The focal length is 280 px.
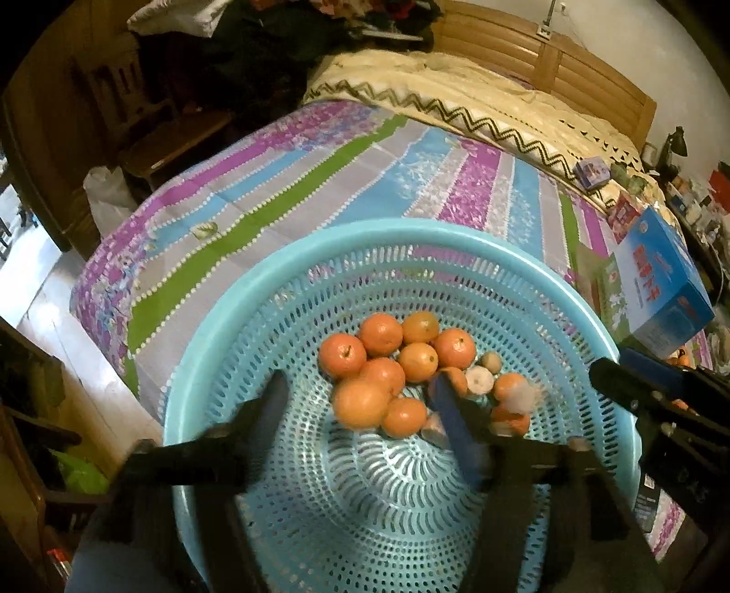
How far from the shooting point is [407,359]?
24.6 cm

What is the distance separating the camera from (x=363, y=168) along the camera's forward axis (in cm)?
44.7

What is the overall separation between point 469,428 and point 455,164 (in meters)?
0.567

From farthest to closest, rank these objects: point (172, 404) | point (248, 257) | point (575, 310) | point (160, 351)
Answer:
point (248, 257) > point (160, 351) > point (575, 310) > point (172, 404)

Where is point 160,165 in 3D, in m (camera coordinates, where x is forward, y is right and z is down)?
(0.606, -0.619, -0.421)

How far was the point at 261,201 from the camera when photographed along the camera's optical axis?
379mm

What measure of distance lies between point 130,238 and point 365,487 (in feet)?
1.498

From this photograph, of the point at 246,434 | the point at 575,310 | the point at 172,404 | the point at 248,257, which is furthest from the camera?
the point at 248,257

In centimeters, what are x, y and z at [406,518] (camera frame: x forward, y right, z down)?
(18.4, 3.5, 18.0)

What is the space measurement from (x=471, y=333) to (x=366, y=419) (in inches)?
5.95

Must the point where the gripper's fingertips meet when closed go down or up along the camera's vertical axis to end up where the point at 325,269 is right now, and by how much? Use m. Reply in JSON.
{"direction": "up", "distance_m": 0.063}

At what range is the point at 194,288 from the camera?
0.281 m

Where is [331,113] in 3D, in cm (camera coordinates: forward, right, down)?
(61.4, -8.9, -50.5)

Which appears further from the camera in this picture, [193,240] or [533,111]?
[533,111]

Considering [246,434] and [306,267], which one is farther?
[306,267]

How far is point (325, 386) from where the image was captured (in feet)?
0.820

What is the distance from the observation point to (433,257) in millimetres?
252

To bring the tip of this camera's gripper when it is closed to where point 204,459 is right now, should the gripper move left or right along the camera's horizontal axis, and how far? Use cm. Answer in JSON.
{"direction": "left", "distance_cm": 4.4}

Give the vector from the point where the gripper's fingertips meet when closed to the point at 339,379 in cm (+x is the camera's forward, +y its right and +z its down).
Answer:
(10.8, -2.2, 3.1)

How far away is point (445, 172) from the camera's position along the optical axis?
1.591 feet

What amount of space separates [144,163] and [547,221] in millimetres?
1124

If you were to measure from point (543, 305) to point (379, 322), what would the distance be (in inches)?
6.39

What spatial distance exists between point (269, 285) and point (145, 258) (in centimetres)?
23.9

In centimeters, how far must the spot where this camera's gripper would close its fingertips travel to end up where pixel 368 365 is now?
10.4

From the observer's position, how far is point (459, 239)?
0.795 ft

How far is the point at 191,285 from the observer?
0.926ft

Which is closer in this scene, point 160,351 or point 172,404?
point 172,404
